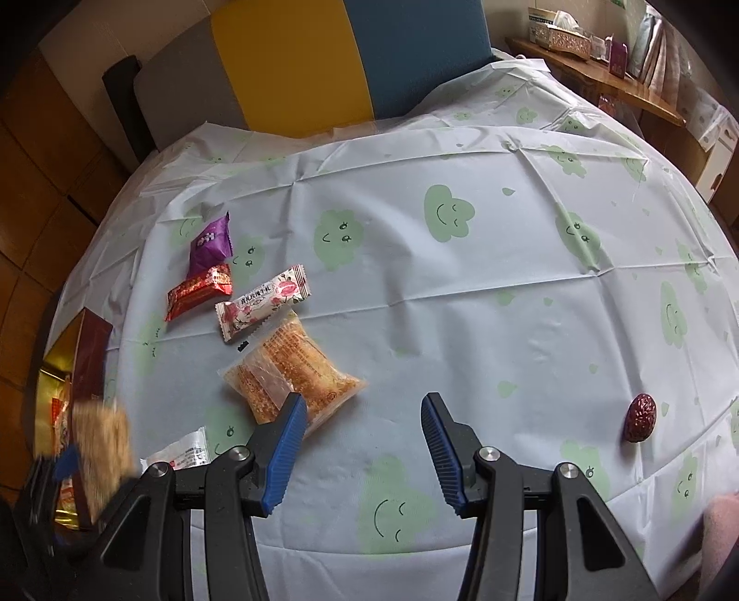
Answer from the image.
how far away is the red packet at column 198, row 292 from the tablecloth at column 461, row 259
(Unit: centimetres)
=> My estimate is 22.6 centimetres.
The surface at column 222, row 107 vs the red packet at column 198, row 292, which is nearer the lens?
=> The red packet at column 198, row 292 is closer.
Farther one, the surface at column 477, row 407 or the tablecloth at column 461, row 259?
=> The tablecloth at column 461, row 259 is farther.
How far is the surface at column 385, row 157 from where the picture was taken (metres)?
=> 0.269 metres.
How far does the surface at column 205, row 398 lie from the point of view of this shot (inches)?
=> 7.8 inches or so.
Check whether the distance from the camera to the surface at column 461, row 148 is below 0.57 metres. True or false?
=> True
